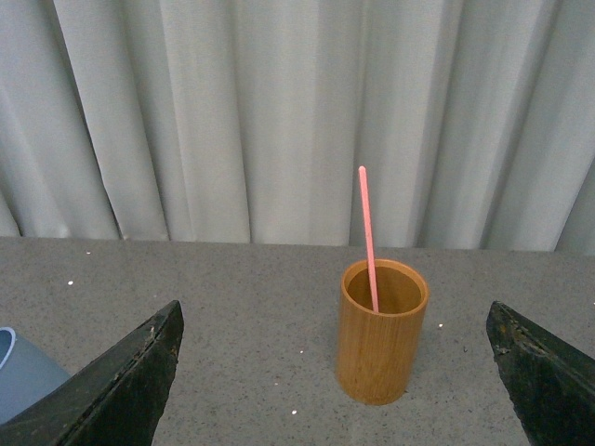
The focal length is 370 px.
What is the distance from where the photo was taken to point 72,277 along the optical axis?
559 mm

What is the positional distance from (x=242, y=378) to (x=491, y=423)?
0.26 meters

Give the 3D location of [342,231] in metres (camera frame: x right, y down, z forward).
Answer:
(0.075, 0.007, 0.627)

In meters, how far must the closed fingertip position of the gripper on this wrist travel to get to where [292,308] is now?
0.41

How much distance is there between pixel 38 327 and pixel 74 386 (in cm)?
50.9

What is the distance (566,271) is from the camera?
57.0 cm

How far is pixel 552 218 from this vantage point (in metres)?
0.59

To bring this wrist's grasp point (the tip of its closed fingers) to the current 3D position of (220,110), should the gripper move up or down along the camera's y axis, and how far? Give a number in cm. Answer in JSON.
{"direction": "up", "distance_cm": 18.6}

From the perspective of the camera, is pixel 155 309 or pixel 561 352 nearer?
pixel 561 352

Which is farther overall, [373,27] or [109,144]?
[109,144]

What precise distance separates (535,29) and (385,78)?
19.1 centimetres

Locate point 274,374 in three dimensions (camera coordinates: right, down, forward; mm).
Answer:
(-26, 164, 411)

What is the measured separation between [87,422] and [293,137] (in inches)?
20.04

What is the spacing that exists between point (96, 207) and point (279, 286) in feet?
1.12

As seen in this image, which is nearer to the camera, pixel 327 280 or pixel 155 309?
pixel 155 309

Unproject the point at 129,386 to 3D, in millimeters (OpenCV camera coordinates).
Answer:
(-34, 32, 74)

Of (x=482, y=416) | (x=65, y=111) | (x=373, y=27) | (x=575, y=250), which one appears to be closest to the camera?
(x=482, y=416)

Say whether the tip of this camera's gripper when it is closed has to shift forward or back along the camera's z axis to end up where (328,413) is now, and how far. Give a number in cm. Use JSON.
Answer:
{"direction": "forward", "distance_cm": 27.2}

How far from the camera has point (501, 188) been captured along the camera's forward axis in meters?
0.61

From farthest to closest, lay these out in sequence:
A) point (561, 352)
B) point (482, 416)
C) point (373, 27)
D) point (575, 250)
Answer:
point (575, 250)
point (373, 27)
point (482, 416)
point (561, 352)

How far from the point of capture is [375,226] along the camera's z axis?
0.63 m

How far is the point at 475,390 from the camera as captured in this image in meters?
0.39

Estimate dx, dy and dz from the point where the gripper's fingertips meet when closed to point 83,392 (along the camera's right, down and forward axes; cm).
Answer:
(-4.7, 0.7, -3.4)

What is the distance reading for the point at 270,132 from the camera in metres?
0.55

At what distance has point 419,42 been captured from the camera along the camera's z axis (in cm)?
47.1

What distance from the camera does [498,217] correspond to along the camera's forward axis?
0.65 metres

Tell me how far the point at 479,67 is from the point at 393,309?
0.37 m
